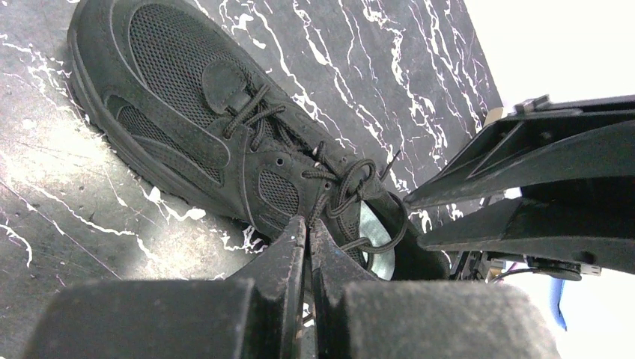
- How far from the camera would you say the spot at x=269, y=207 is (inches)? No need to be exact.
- It's 7 inches away.
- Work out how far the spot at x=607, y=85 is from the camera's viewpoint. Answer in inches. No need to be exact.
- It's about 21 inches away.
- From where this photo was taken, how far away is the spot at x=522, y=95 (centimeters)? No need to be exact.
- Somewhere near 61 centimeters.
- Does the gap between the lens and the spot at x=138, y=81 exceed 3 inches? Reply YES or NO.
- YES.
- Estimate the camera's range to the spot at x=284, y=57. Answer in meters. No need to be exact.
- Close to 0.28 meters.
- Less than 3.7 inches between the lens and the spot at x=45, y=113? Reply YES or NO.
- NO.
